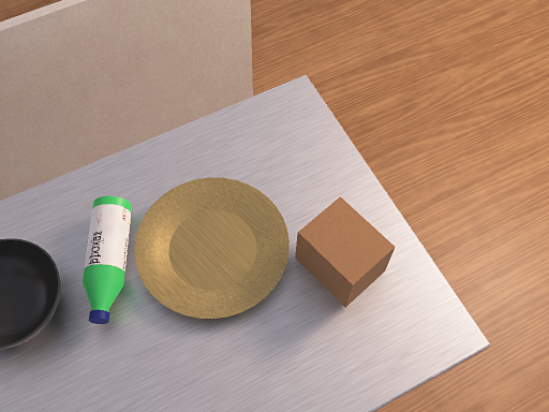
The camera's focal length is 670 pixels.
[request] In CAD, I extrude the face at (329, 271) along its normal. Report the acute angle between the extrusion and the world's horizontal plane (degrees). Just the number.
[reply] 1
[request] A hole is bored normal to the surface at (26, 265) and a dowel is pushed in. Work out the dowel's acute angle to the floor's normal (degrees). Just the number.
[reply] 42
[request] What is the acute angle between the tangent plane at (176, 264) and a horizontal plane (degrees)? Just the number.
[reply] 2
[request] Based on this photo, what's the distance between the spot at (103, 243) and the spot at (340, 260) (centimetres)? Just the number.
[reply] 37
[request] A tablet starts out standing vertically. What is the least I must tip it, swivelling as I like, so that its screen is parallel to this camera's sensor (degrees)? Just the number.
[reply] 62
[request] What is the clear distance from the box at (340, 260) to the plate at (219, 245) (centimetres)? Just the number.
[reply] 1
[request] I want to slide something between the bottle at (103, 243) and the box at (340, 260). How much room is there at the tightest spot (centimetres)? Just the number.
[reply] 27
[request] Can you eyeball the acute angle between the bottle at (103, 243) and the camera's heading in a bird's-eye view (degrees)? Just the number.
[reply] 2
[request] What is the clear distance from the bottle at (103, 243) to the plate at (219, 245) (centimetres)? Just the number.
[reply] 1
